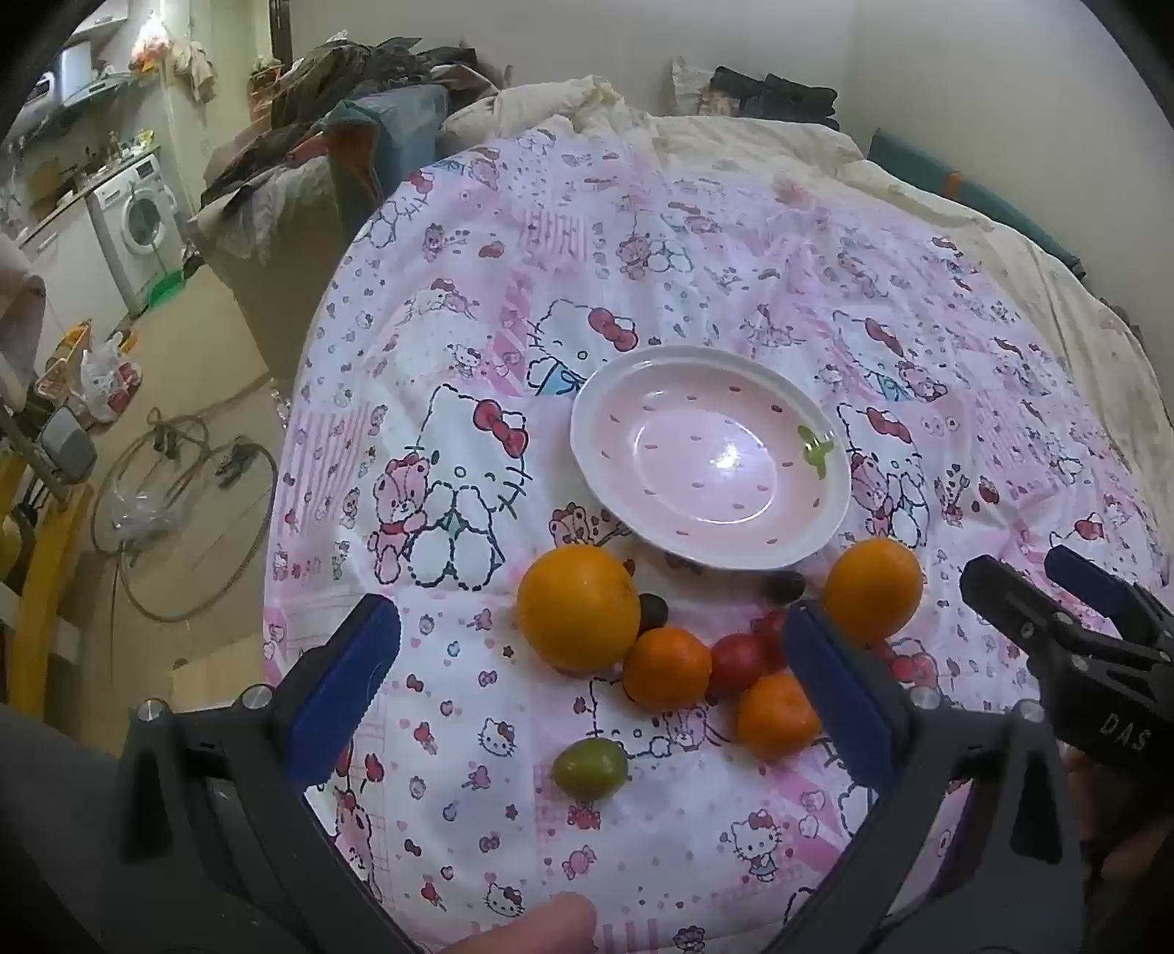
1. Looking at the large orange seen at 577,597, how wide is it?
2.2 inches
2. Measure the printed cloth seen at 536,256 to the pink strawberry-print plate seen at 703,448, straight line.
10.6 inches
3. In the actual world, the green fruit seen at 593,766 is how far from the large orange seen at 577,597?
3.0 inches
